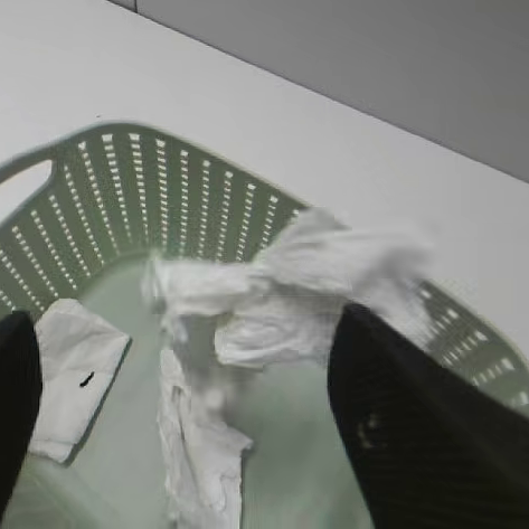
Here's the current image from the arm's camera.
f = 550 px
Q: Is the basket @ column 130, row 190 left or right of the gripper, and by how much? Tell me briefly.
A: 1.0 inches left, approximately.
